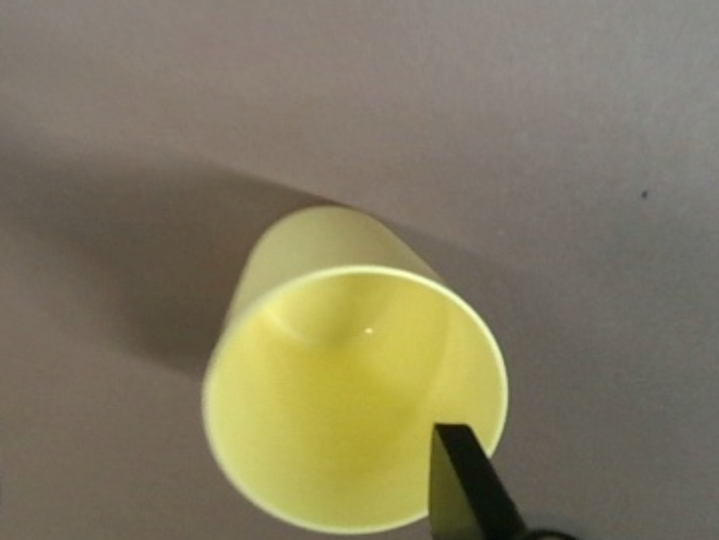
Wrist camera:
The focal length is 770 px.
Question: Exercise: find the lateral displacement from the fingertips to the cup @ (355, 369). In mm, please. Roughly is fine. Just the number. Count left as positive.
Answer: -42

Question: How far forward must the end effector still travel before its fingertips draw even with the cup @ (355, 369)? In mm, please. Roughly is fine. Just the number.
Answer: 99

